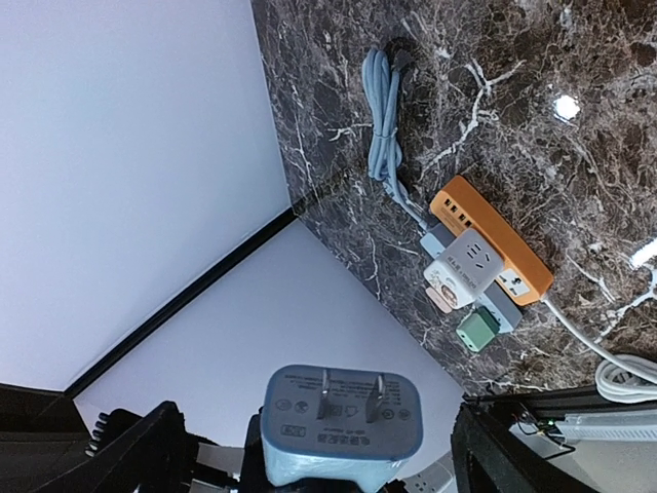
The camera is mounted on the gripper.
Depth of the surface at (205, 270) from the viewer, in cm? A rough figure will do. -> Roughly 98 centimetres.
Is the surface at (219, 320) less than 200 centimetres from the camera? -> yes
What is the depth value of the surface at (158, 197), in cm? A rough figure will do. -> Estimated at 65 centimetres.
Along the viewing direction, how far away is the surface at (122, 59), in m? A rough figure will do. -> Looks like 0.39 metres.
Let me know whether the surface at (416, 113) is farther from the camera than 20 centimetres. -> yes
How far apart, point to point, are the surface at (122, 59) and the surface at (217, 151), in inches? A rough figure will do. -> It's about 12 inches.
